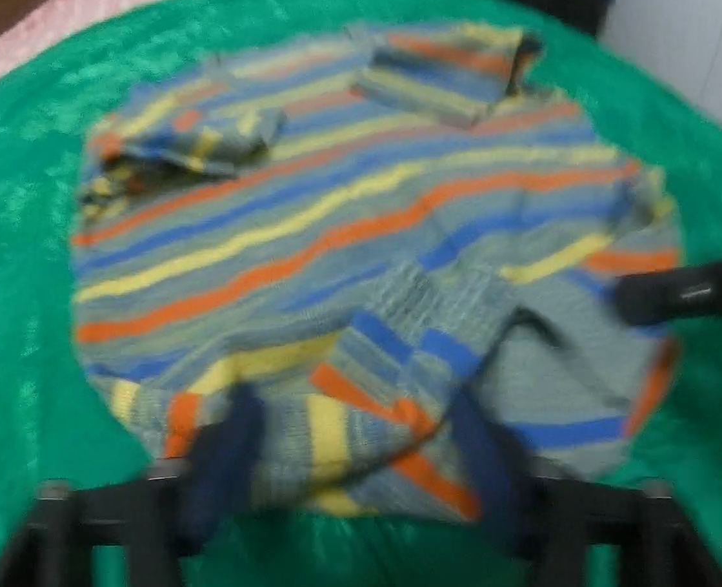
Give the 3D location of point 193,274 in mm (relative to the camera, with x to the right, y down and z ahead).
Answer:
(-81, -9, 181)

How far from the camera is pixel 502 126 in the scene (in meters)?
0.266

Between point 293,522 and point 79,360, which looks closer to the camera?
point 293,522

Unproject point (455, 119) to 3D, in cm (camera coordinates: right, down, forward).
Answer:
(6.8, -12.5, 26.5)

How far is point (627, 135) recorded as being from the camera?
277 millimetres

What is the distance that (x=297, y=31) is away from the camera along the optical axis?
1.340 ft

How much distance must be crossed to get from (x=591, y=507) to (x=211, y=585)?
122mm

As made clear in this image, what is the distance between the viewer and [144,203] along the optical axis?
8.57 inches

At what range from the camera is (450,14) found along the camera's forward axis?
1.404ft

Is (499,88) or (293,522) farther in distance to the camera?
(499,88)

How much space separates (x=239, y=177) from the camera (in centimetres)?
22.6

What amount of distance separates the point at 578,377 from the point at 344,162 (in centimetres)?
17.8

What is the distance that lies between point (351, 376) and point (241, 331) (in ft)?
0.158

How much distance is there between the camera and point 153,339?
6.27 inches

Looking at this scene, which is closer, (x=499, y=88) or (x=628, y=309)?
(x=628, y=309)

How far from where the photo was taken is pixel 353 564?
4.38 inches

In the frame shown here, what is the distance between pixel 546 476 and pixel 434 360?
0.176 feet

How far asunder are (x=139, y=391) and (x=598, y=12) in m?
2.429

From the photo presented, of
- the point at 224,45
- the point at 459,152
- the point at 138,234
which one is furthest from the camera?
the point at 224,45

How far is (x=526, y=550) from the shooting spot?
0.206 ft

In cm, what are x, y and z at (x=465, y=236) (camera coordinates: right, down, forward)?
(5.3, -2.9, 19.6)

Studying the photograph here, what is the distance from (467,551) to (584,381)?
7.0 centimetres

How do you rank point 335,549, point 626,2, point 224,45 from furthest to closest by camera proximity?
point 626,2 → point 224,45 → point 335,549
